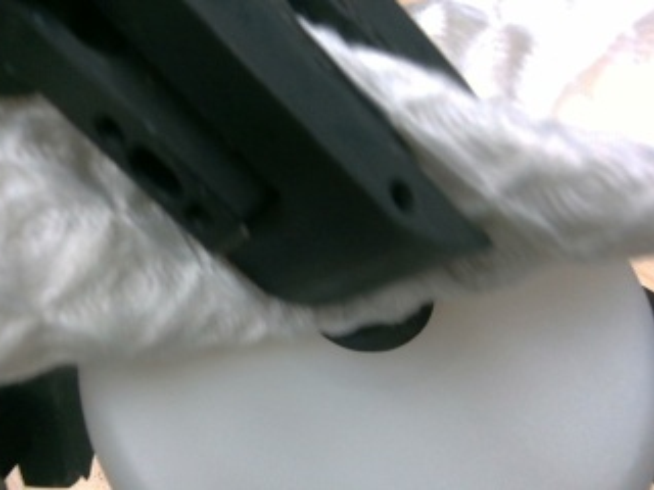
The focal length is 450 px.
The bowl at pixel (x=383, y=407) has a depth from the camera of 55 mm.
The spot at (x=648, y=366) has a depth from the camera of 60 mm.
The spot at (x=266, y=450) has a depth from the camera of 52 mm.
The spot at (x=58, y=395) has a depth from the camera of 59 mm.
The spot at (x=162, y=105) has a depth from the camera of 46 mm.
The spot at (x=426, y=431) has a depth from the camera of 53 mm.
